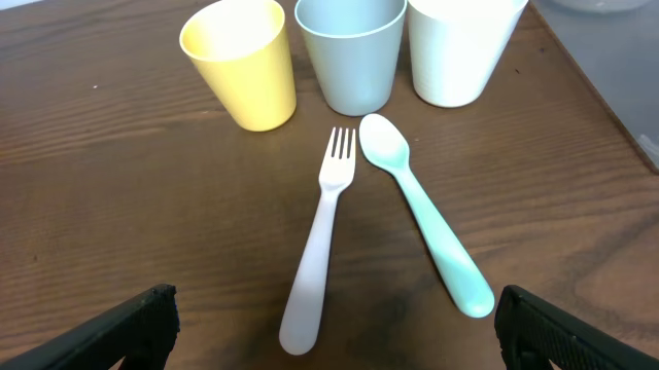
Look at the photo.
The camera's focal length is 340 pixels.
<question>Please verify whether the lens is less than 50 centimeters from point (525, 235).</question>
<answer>yes</answer>
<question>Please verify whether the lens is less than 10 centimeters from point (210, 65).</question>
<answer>no</answer>
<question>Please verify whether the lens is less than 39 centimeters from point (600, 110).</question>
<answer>yes</answer>
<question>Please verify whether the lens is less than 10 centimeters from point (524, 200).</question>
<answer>no</answer>
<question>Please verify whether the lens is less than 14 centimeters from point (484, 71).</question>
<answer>no</answer>
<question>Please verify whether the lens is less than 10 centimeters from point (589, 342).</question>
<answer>yes</answer>
